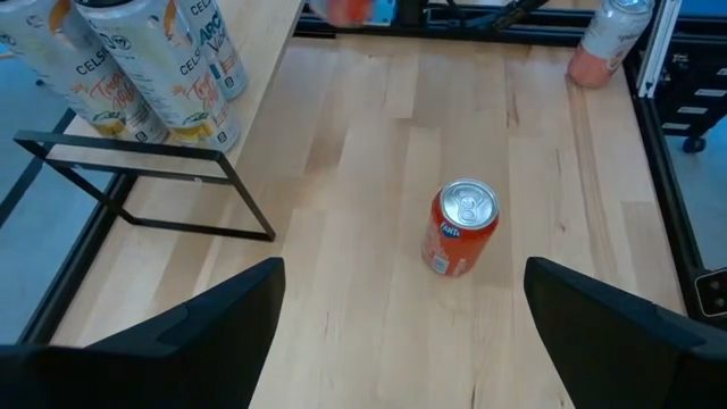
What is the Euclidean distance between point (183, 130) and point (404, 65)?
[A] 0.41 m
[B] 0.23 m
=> A
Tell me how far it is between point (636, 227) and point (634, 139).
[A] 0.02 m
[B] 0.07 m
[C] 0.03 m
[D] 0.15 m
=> D
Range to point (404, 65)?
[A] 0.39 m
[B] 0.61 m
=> B
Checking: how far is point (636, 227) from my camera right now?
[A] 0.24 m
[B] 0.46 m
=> B
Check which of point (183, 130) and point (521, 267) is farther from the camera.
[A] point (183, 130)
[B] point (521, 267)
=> B
